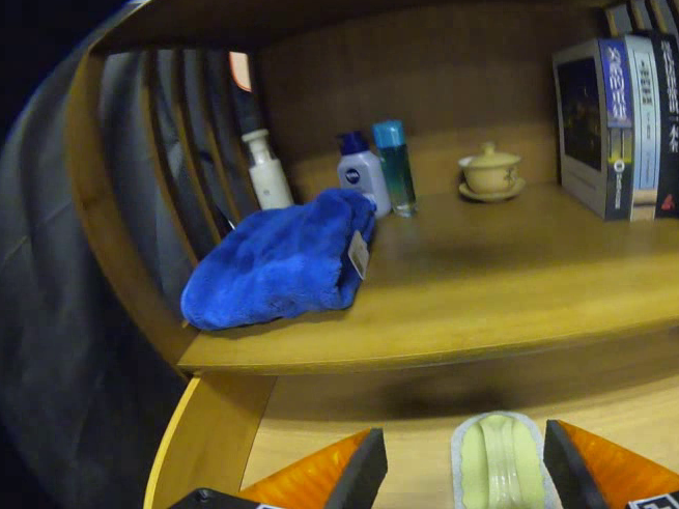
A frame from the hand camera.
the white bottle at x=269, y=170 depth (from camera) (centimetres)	46
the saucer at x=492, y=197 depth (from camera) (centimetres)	40
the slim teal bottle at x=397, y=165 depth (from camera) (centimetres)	42
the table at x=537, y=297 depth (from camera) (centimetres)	21
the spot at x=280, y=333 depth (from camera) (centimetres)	28
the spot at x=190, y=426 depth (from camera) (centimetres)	25
